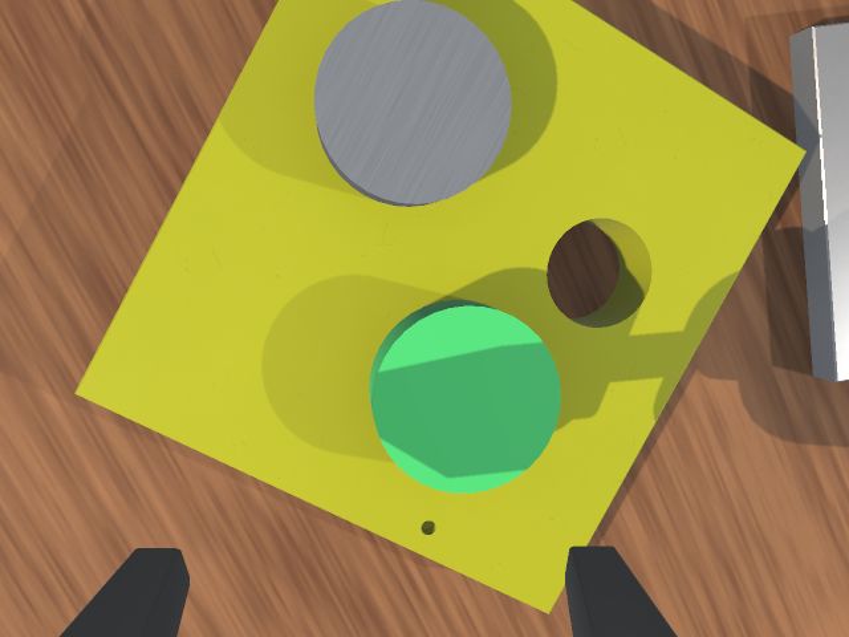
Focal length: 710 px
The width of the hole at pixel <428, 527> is 4 mm.
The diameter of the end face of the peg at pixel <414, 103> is 47 mm.
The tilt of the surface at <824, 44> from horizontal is 0°.
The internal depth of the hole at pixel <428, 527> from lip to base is 4 mm.
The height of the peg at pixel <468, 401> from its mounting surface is 17 mm.
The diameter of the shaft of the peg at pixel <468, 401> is 48 mm.
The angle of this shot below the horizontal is 80°.
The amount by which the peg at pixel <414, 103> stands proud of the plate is 16 mm.
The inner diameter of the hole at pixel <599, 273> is 30 mm.
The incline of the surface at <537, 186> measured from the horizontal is 0°.
